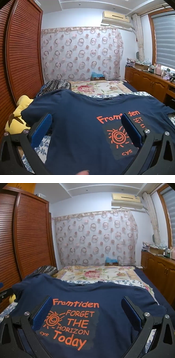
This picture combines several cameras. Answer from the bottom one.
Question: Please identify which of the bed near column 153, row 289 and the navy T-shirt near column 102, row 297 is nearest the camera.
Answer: The navy T-shirt

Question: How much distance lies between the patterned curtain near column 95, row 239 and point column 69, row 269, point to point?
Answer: Around 1.11 m

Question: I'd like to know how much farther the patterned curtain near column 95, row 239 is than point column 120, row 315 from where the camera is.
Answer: Around 1.84 m

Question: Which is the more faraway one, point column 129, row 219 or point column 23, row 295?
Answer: Point column 129, row 219

